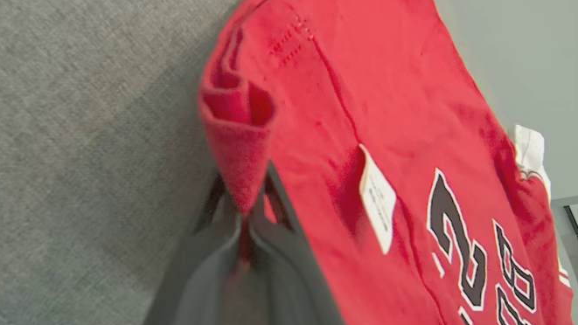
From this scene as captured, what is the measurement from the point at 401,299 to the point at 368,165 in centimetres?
6.2

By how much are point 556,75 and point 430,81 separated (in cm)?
63.5

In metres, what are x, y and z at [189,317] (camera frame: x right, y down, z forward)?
(-0.016, 0.025, 0.067)

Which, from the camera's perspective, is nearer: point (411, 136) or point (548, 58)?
point (411, 136)

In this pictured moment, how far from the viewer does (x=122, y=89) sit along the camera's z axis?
0.393 feet

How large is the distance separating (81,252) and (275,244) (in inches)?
2.57

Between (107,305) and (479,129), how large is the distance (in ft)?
0.87

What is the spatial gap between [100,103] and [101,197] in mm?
27

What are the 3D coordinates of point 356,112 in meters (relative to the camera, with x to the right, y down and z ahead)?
(0.029, -0.022, 0.193)

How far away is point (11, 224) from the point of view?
0.10 metres

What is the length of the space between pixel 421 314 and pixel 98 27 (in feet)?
0.61

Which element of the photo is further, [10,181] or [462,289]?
[462,289]

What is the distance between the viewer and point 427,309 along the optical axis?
21.5 cm

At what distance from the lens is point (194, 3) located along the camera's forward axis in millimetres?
139

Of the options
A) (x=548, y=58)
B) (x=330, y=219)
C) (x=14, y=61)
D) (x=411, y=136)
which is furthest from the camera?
(x=548, y=58)

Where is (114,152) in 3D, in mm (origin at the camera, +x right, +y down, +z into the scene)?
(-50, -3, 118)

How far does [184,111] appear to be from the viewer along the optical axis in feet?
0.44

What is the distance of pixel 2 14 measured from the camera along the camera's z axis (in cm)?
9.7

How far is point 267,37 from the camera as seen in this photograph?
15.7cm

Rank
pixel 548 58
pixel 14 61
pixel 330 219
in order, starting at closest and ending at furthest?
pixel 14 61
pixel 330 219
pixel 548 58

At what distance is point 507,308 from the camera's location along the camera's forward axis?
0.29 metres

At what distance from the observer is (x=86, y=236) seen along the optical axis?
115 mm

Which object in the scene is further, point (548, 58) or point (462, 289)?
point (548, 58)
